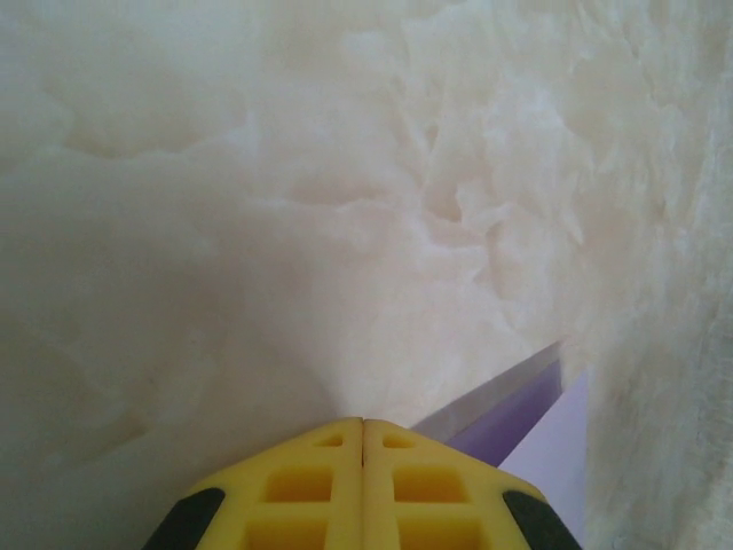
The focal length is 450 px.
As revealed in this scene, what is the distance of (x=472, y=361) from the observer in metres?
0.12

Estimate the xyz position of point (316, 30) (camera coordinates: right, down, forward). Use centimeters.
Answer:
(-0.8, -4.9, 8.8)

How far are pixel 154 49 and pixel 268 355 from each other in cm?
5.5

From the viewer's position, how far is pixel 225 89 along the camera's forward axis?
3.03 inches

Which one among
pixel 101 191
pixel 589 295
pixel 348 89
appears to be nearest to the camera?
pixel 101 191

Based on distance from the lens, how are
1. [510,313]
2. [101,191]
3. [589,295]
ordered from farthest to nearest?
[589,295] → [510,313] → [101,191]

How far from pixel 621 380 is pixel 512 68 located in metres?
0.14

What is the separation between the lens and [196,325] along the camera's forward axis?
7.6cm

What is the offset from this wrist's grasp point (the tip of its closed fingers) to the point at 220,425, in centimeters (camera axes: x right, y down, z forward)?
(-2.6, -0.8, -1.4)

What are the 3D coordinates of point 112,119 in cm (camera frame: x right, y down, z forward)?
(-3.7, -2.4, 6.7)

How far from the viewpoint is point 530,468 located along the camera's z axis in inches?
5.55

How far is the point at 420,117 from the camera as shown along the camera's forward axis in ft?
0.35

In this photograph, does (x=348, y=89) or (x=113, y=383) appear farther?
(x=348, y=89)

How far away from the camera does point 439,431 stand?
0.387 feet

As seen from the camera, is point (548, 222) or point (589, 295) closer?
point (548, 222)

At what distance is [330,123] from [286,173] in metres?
0.01

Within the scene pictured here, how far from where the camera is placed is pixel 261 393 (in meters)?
0.09

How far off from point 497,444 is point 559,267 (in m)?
0.06

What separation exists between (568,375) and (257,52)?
14.5 centimetres

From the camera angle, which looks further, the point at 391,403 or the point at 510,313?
the point at 510,313

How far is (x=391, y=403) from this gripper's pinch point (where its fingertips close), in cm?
1.5

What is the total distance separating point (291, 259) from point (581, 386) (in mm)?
132

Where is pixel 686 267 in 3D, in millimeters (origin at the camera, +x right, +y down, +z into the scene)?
(175, -6, 238)

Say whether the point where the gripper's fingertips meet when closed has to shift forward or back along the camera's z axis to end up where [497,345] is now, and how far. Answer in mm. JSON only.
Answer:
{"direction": "forward", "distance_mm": 38}

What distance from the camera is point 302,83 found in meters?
0.09

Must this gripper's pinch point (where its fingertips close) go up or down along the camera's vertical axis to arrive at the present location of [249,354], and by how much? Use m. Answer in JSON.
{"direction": "up", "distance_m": 0.020}

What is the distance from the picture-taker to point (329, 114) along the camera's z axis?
0.09 metres
